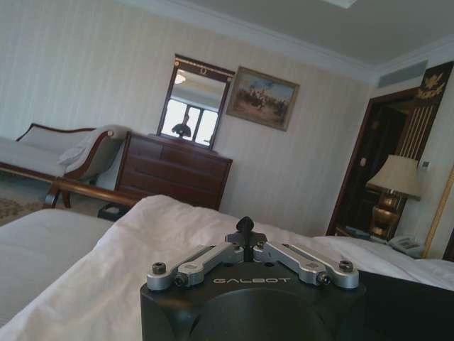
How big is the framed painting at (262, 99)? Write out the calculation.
Real span ≈ 79.5 cm
Edges: (232, 90), (292, 108)
Span in pixels = √((292 − 232)² + (108 − 90)²) = 63 px
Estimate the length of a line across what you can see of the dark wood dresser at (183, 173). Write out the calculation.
Real span ≈ 114.9 cm
Edges: (121, 161), (225, 182)
Span in pixels = √((225 − 121)² + (182 − 161)²) = 106 px
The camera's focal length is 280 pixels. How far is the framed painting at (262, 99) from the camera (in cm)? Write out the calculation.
Depth = focal length × real span ÷ span in pixels = 280 × 79.5 ÷ 63 = 353.3 cm
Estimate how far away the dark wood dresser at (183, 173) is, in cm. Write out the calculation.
Depth = focal length × real span ÷ span in pixels = 280 × 114.9 ÷ 106 = 303.5 cm
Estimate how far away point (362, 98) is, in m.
3.64
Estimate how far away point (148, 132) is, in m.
3.44
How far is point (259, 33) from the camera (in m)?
3.42
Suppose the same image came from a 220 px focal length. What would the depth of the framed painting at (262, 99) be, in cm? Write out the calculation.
Depth = focal length × real span ÷ span in pixels = 220 × 79.5 ÷ 63 = 277.6 cm
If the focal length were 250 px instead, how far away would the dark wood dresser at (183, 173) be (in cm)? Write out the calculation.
Depth = focal length × real span ÷ span in pixels = 250 × 114.9 ÷ 106 = 271.0 cm
